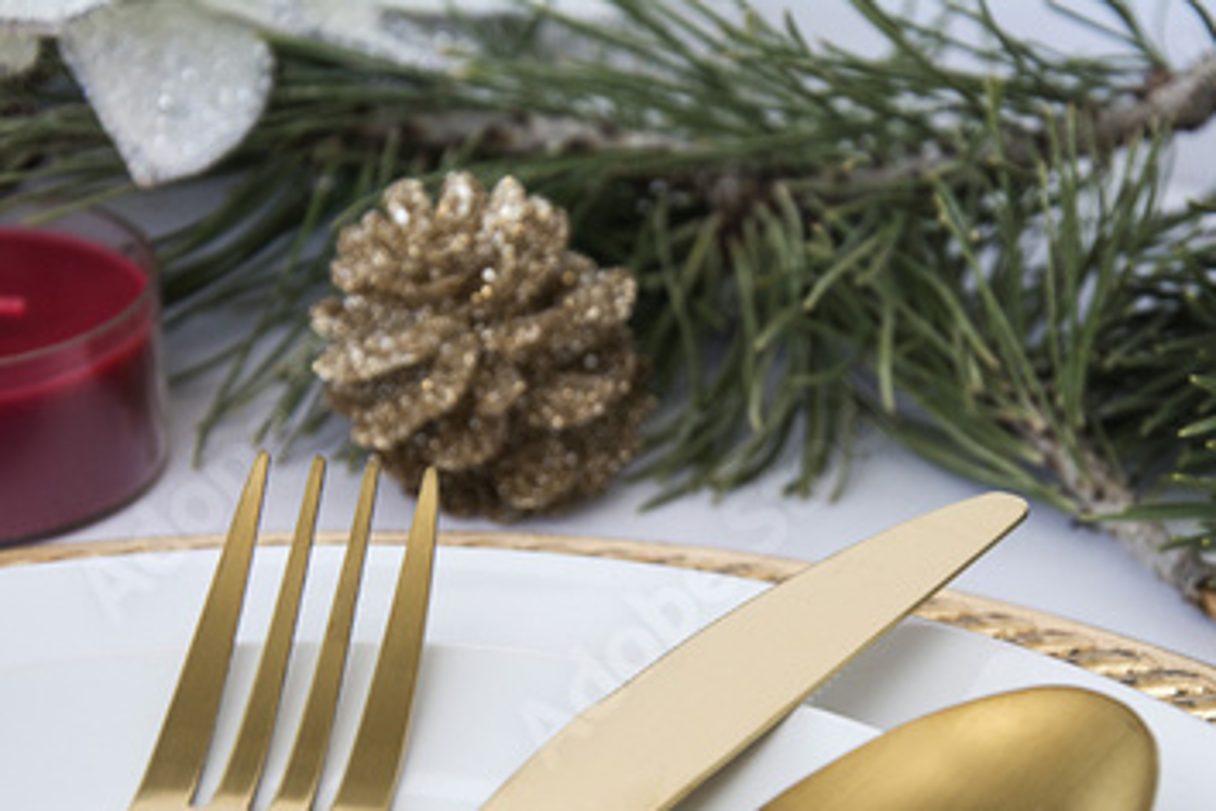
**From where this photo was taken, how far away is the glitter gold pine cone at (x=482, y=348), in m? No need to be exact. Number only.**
0.48

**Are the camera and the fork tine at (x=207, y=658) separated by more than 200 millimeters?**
Yes

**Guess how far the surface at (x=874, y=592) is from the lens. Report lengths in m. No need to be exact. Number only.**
0.35

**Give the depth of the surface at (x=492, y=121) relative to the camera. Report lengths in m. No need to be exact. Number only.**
0.56

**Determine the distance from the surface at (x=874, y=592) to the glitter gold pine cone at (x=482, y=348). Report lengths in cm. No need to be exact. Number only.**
14

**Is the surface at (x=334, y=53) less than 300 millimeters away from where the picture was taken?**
No

